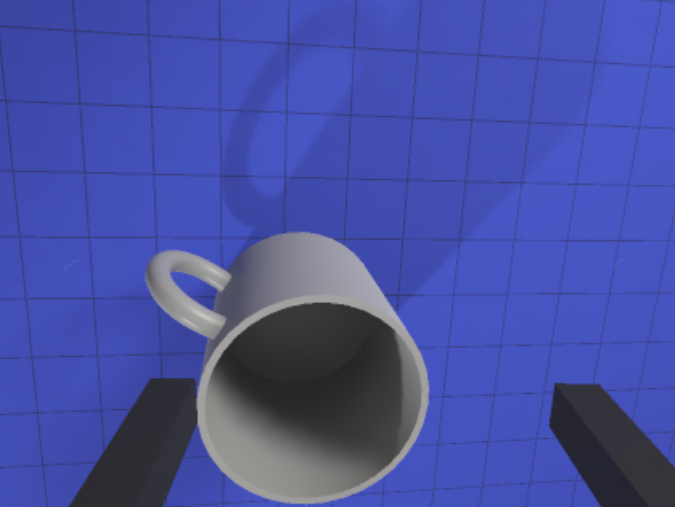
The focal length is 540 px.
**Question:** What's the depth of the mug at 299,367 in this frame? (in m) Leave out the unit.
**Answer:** 0.308

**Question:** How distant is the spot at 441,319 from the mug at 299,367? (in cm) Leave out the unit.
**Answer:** 8.7

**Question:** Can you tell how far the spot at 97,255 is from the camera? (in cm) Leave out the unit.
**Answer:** 27.8

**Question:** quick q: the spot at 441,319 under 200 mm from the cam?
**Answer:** No

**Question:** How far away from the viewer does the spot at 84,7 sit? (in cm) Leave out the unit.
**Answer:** 24.5

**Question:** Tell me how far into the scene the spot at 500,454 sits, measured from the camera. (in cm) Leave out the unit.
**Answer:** 35.2

